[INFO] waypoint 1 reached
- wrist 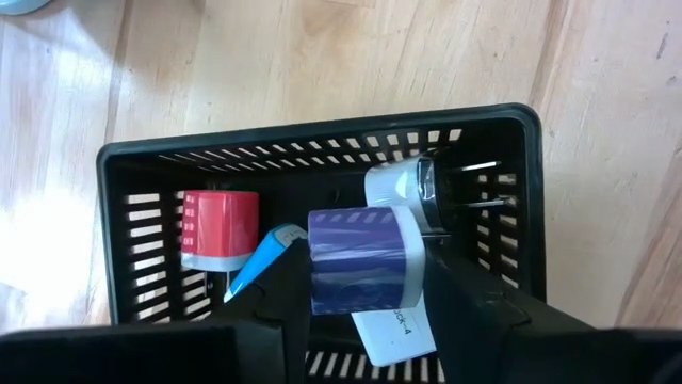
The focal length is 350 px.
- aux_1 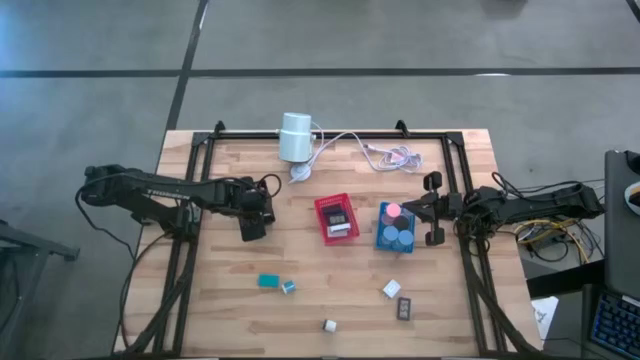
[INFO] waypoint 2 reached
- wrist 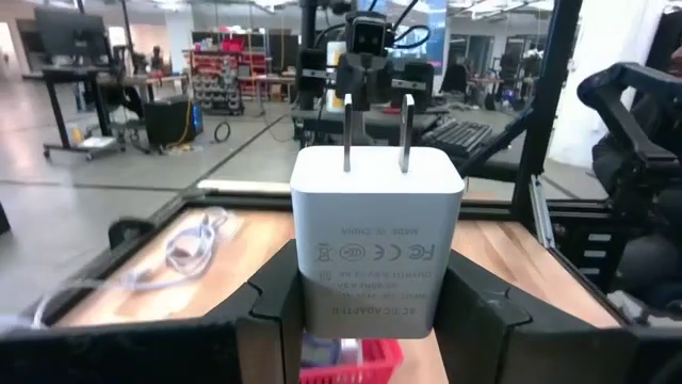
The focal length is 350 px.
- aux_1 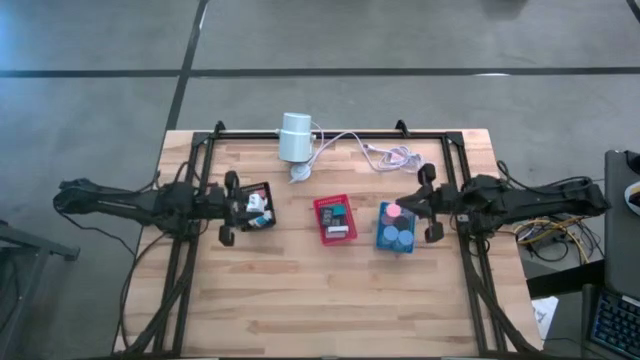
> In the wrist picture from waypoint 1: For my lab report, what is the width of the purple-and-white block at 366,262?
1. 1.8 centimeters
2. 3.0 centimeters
2
